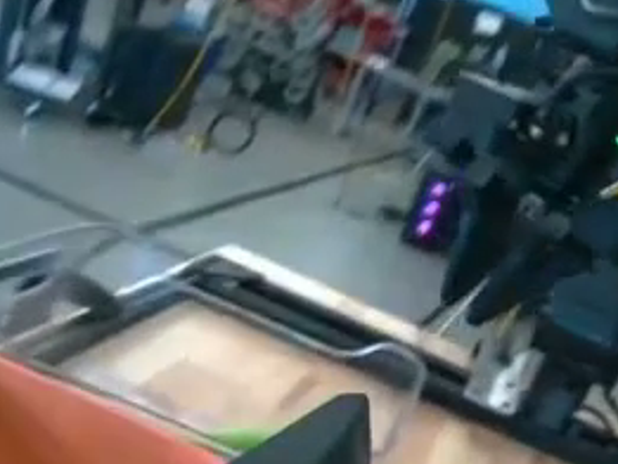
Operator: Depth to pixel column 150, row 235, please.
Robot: 326.3 cm
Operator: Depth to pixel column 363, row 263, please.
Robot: 376.9 cm
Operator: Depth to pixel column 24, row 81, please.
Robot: 424.9 cm
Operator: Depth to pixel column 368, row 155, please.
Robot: 562.4 cm
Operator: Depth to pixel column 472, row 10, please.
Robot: 494.1 cm
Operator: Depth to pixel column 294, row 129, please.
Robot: 573.9 cm
